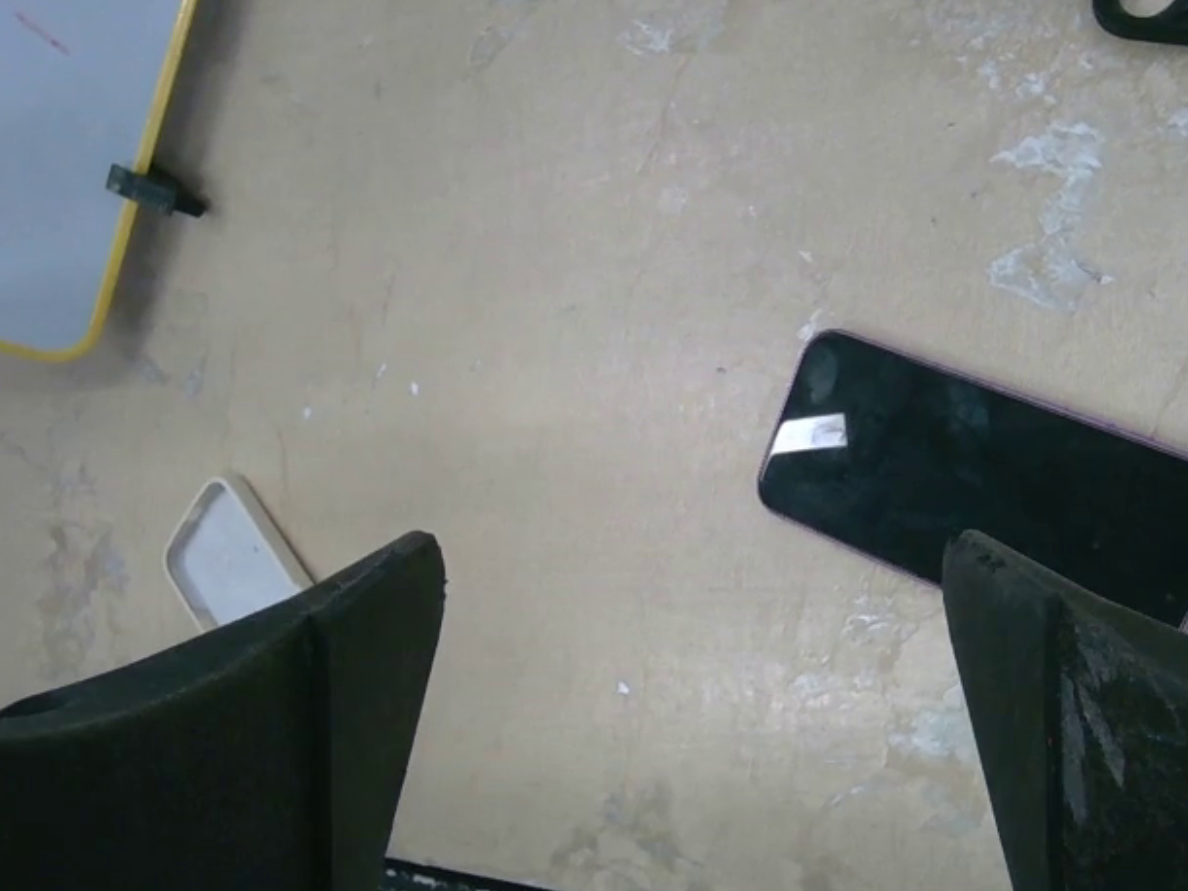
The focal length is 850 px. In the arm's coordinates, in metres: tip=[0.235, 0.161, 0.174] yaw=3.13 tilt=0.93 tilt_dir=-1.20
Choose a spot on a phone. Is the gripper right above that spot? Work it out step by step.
Phone: at (918, 458)
Going straight down, the gripper lands at: (902, 484)
Offset right in the image ≈ 0.005 m
Offset up in the image ≈ 0.009 m
Image right, in the arm's axes = (cos(yaw), sin(yaw)) = (cos(3.13), sin(3.13)) = (-1.000, 0.012)
Image up, in the arm's axes = (-sin(yaw), cos(yaw)) = (-0.012, -1.000)
Move = offset right × image right + offset up × image up = 0.005 × (-1.000, 0.012) + 0.009 × (-0.012, -1.000) = (-0.005, -0.009) m
New position = tip + move = (0.235, 0.161) + (-0.005, -0.009) = (0.230, 0.152) m
Distance to move = √((-0.005)² + (-0.009)²) = 0.010 m
Lined up (within 0.02 m)? 0.010 < 0.02, so yes
